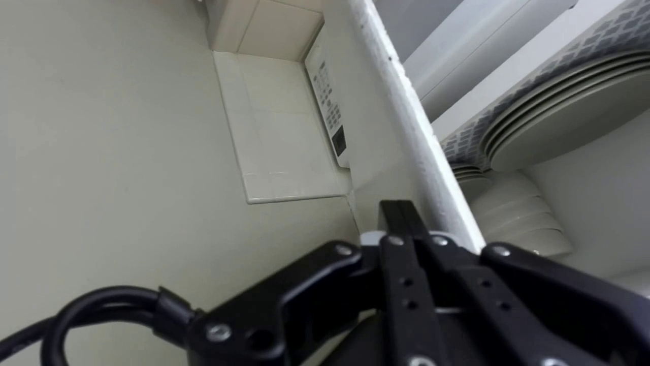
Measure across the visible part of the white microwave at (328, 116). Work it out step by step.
Actual size ≈ 28.2 cm
Endpoints: (314, 42), (337, 163)
Size in pixels = √((337 - 314)² + (163 - 42)²) = 123 px
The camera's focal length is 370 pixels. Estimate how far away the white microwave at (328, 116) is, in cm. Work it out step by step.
Distance = focal length · actual size / size in pixels = 370 · 28.2 / 123 = 84.8 cm
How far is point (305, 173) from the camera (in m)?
0.77
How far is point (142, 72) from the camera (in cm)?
68.4
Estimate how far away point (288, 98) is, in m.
0.84
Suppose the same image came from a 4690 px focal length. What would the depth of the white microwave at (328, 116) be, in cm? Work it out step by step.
Distance = focal length · actual size / size in pixels = 4690 · 28.2 / 123 = 1075.3 cm
